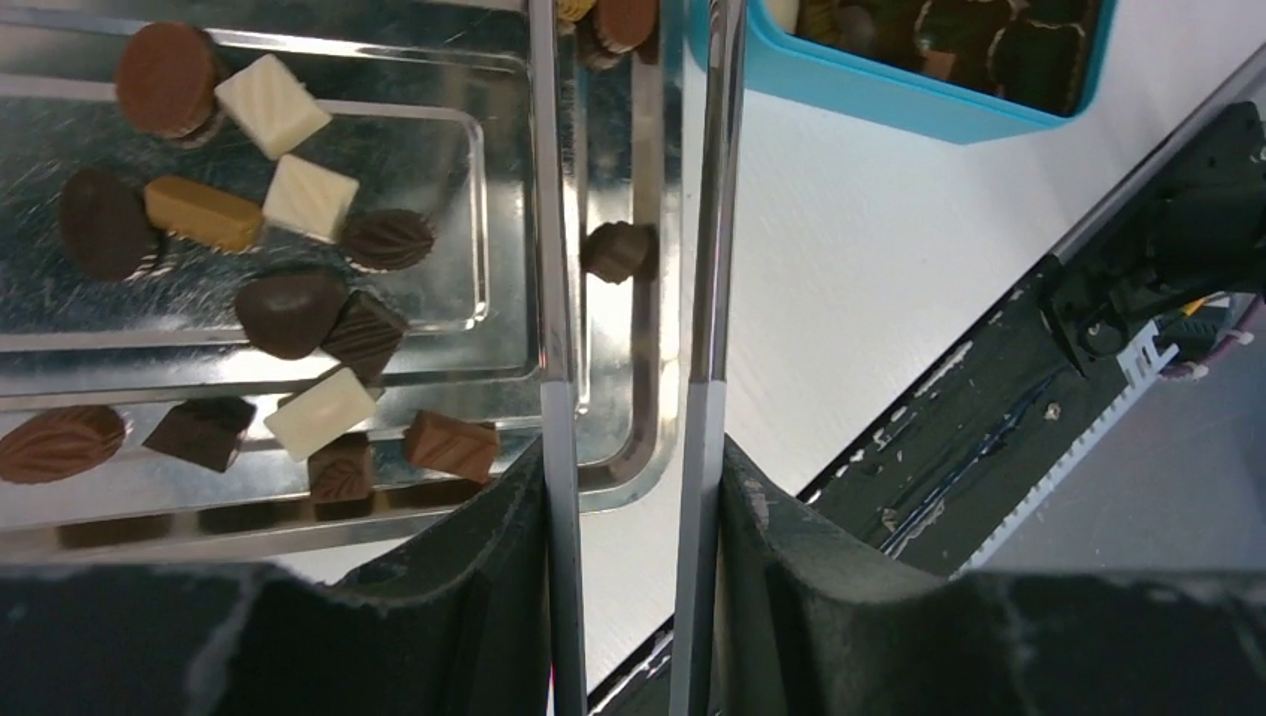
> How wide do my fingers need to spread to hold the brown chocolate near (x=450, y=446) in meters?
About 0.022 m.
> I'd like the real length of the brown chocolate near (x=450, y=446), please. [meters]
About 0.038 m.
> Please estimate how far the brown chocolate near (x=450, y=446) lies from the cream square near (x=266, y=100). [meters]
About 0.141 m.
